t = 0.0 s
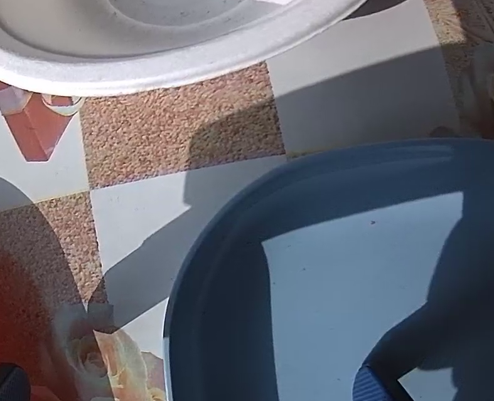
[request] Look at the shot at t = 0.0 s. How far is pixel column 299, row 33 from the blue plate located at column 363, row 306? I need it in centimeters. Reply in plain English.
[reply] I get 7 cm.
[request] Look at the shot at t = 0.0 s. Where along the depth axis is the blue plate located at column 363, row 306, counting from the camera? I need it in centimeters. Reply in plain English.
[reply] Looks like 9 cm.
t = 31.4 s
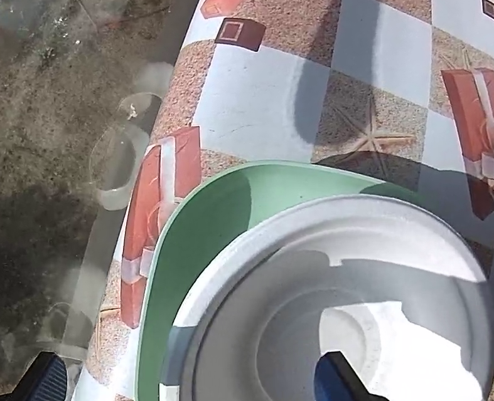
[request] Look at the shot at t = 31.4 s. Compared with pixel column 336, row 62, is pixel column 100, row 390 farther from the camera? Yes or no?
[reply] No
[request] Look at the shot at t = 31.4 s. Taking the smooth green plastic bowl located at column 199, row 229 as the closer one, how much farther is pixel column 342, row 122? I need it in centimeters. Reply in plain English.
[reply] Something like 6 cm.
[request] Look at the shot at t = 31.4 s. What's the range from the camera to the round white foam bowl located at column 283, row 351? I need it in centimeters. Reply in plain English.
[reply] Around 16 cm.
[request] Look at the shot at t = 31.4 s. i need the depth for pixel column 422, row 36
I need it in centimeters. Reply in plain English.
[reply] Somewhere near 22 cm.
